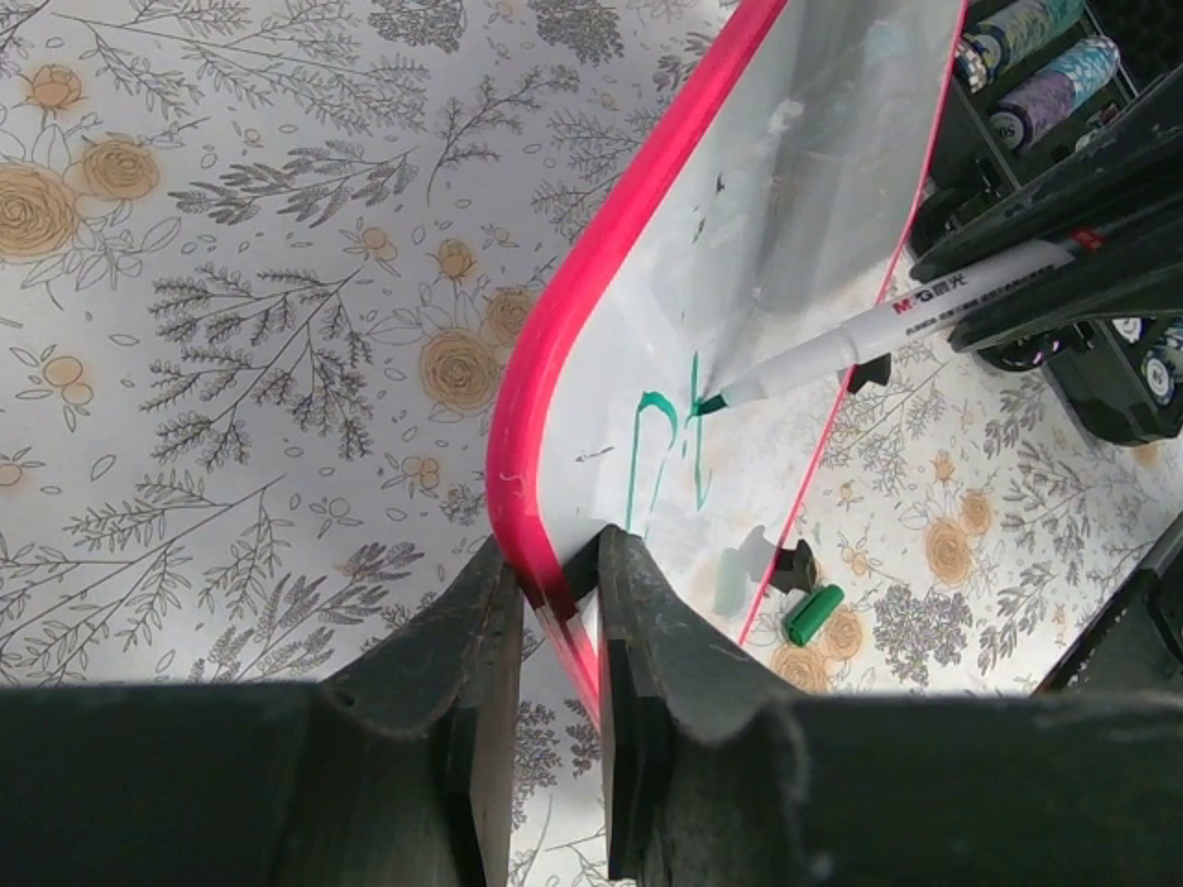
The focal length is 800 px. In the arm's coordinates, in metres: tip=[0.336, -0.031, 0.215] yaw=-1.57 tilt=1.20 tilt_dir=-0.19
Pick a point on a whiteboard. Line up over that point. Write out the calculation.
Whiteboard: pixel (742, 239)
Spot straight below the gripper: (359, 624)
Gap right in the picture ≈ 0.033 m
Gap up in the picture ≈ 0.067 m
Picture right, in the arm's axes = (cos(yaw), sin(yaw)) = (cos(-1.57), sin(-1.57)) = (0.001, -1.000)
Picture up, in the arm's axes = (-sin(yaw), cos(yaw)) = (1.000, 0.001)
Move = gap right × picture right + gap up × picture up = 0.033 × (0.001, -1.000) + 0.067 × (1.000, 0.001) = (0.067, -0.033) m
Goal = tip + move = (0.336, -0.031) + (0.067, -0.033) = (0.403, -0.064) m
Distance to move = √(0.067² + (-0.033)²) = 0.075 m
Lined up already (within 0.02 m)? 0.075 ≥ 0.02, so no
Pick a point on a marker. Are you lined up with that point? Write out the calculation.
Marker: pixel (932, 305)
Spot straight below the gripper: (359, 624)
Gap right in the picture ≈ 0.066 m
Gap up in the picture ≈ 0.050 m
Picture right, in the arm's axes = (cos(yaw), sin(yaw)) = (cos(-1.57), sin(-1.57)) = (0.001, -1.000)
Picture up, in the arm's axes = (-sin(yaw), cos(yaw)) = (1.000, 0.001)
Move = gap right × picture right + gap up × picture up = 0.066 × (0.001, -1.000) + 0.050 × (1.000, 0.001) = (0.050, -0.066) m
Goal = tip + move = (0.336, -0.031) + (0.050, -0.066) = (0.386, -0.097) m
Distance to move = √(0.050² + (-0.066)²) = 0.083 m
Lined up (within 0.02 m)? 0.083 ≥ 0.02, so no
